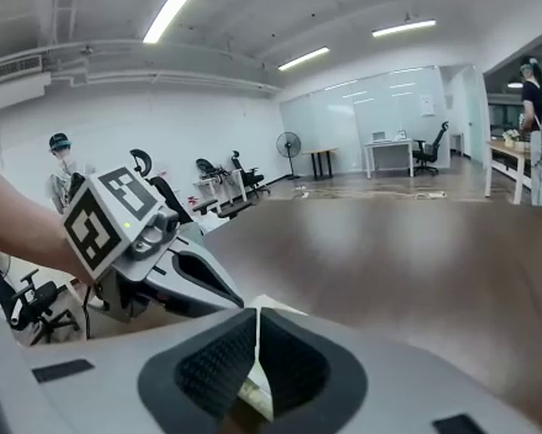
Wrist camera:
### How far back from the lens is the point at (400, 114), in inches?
Roughly 140.0 in.

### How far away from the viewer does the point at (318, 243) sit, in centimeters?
Depth: 43.7 cm.

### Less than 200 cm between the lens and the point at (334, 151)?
no

